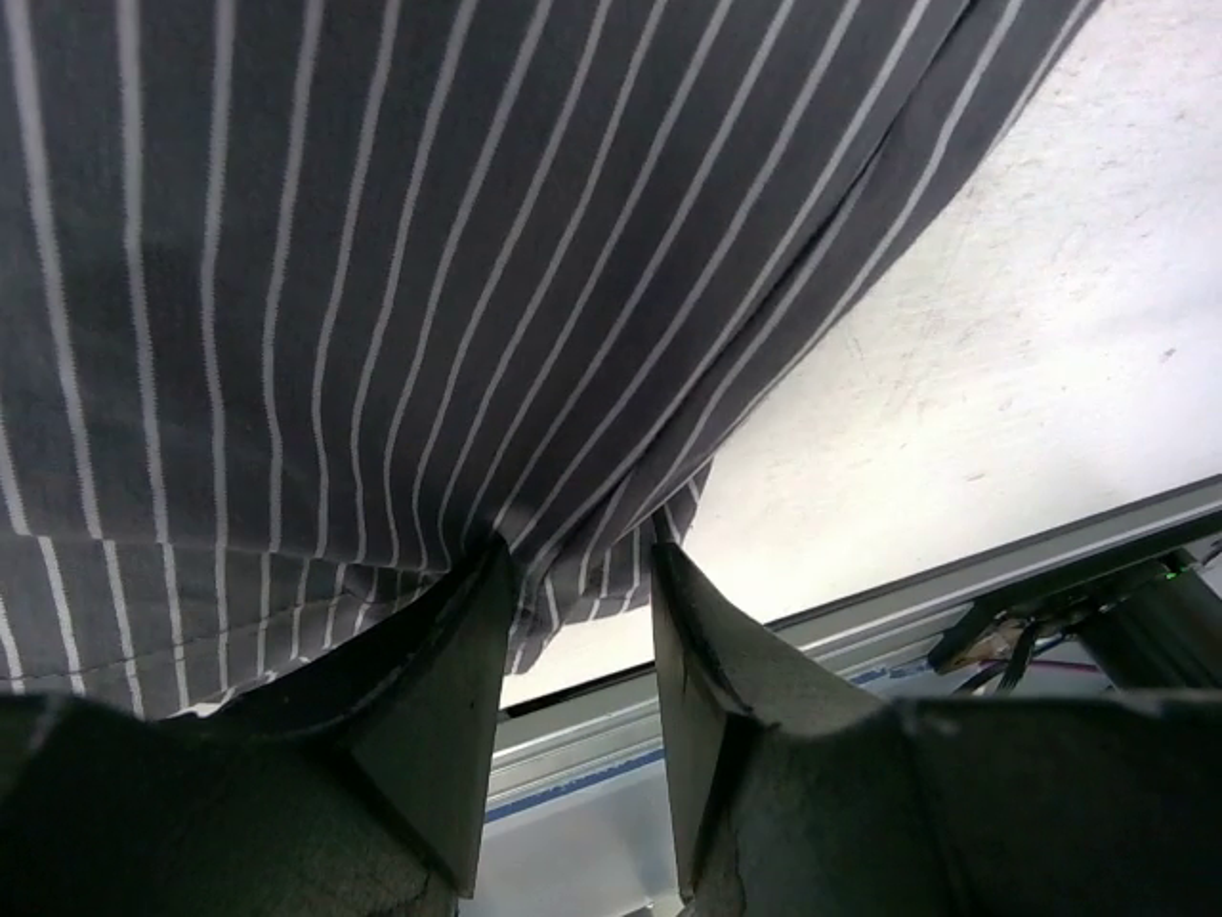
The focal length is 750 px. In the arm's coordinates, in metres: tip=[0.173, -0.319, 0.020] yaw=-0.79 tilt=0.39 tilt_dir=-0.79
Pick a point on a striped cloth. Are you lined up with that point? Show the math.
Striped cloth: pixel (379, 285)
Going straight down, the gripper lands at: (581, 553)
Error right in the picture ≈ -0.023 m
Error up in the picture ≈ 0.069 m
Picture right, in the arm's axes = (cos(yaw), sin(yaw)) = (cos(-0.79), sin(-0.79)) = (0.704, -0.710)
Picture up, in the arm's axes = (-sin(yaw), cos(yaw)) = (0.710, 0.704)
Move = error right × picture right + error up × picture up = -0.023 × (0.704, -0.710) + 0.069 × (0.710, 0.704) = (0.033, 0.065) m
Target = tip + move = (0.173, -0.319) + (0.033, 0.065) = (0.206, -0.254) m
Distance to move = √(0.033² + 0.065²) = 0.073 m
Lined up (within 0.02 m)? 0.073 ≥ 0.02, so no
